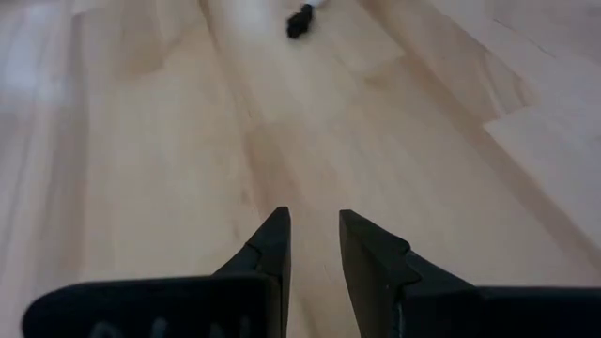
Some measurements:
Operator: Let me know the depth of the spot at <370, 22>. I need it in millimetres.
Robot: 253 mm.
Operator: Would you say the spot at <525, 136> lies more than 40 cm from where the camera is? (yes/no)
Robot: No.
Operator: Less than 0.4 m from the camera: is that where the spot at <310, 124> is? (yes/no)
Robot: Yes.
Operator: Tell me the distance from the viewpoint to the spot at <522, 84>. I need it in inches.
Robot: 7.8 in.
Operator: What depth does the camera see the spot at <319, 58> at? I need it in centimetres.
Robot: 23.8 cm.
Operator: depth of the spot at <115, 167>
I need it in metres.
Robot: 0.210 m.
